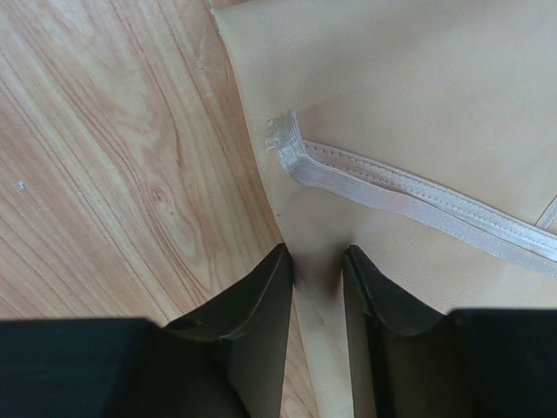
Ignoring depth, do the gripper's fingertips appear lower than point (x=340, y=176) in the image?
Yes.
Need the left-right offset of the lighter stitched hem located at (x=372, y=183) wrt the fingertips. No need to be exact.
Right 2 centimetres.
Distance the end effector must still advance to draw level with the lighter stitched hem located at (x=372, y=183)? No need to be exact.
2 centimetres.
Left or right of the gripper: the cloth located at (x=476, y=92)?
Right.
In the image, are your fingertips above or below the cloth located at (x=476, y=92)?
Below.
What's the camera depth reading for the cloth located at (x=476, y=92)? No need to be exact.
14 centimetres.
